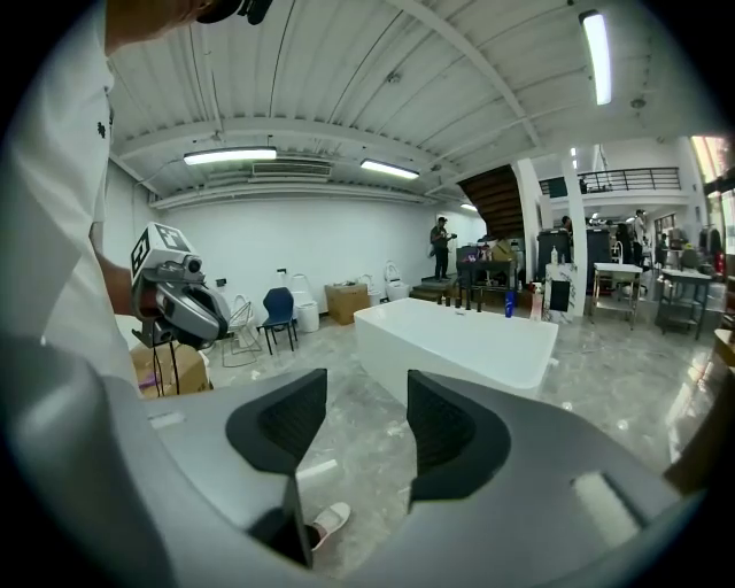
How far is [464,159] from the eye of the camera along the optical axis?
276.3 centimetres

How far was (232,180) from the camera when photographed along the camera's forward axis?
2.199 m

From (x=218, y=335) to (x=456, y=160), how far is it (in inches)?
167.61

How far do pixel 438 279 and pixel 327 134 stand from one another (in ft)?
14.422

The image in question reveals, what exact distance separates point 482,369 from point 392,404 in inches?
32.29

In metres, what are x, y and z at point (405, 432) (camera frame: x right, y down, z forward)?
(0.242, 0.921, 0.910)

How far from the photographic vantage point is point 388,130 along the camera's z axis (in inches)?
78.55

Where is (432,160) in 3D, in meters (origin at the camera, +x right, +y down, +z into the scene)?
(1.179, -2.344, 2.658)

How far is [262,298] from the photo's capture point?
119.65 inches

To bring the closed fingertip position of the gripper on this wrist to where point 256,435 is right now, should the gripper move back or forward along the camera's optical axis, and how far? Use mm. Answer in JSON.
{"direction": "back", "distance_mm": 69}

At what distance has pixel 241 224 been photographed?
2742 millimetres

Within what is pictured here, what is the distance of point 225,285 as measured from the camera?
105.96 inches

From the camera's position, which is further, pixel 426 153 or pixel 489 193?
pixel 489 193

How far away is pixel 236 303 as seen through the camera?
2564mm

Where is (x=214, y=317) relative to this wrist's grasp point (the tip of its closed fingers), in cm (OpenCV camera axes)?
(-17.2, -1.9, 5.6)

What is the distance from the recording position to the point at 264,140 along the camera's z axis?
1.762 m

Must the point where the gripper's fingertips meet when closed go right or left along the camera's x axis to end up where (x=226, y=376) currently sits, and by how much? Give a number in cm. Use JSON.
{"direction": "left", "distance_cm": 164.4}

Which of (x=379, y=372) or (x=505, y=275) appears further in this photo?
(x=505, y=275)

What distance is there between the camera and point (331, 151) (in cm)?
235.7

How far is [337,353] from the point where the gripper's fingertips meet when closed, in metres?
2.155

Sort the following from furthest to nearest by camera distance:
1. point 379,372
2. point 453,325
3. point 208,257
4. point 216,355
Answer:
point 208,257 → point 216,355 → point 379,372 → point 453,325

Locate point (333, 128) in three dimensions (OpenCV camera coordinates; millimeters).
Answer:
(-443, -2069, 1753)

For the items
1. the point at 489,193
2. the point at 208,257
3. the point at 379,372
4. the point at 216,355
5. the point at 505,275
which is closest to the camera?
the point at 379,372

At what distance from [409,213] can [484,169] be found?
89.21 inches

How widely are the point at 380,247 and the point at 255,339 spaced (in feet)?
10.976

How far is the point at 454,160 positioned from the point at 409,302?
10.505ft

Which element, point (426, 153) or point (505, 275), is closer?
point (426, 153)
